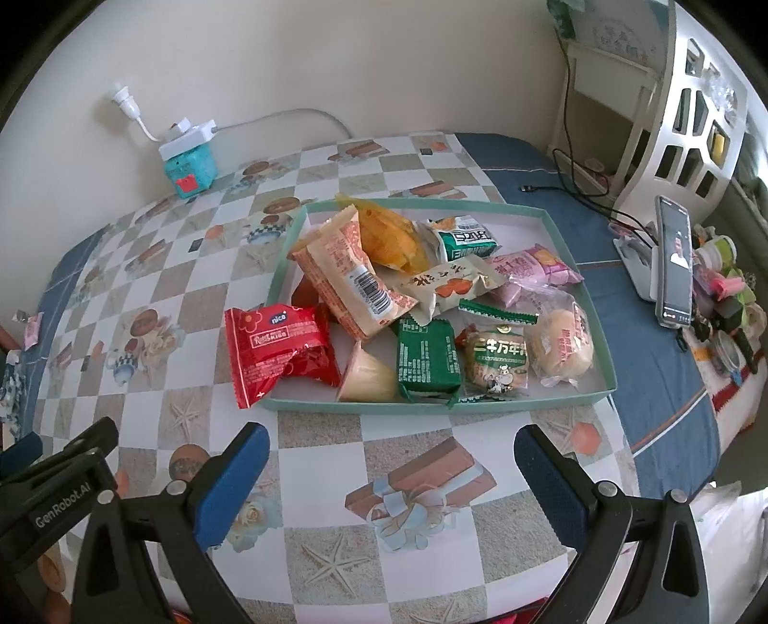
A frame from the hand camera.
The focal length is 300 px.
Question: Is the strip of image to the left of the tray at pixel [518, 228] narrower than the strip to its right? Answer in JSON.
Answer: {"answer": "no"}

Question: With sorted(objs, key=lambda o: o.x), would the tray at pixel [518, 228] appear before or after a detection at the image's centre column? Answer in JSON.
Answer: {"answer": "after"}

